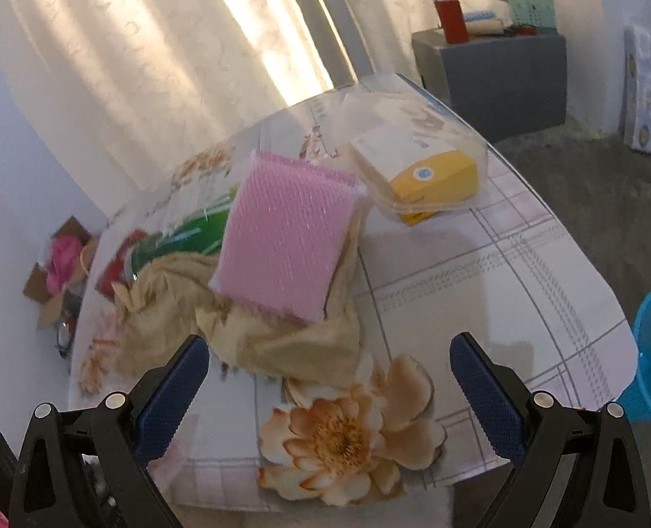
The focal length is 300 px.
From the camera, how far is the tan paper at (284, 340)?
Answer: 18.4cm, roughly.
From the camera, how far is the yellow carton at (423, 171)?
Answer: 21.3cm, roughly.
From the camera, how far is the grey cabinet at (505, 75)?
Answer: 69.0cm, roughly.
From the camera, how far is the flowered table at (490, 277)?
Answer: 15.4cm, roughly.
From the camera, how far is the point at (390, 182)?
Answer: 21.9cm, roughly.
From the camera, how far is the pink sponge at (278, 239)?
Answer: 19.9cm, roughly.
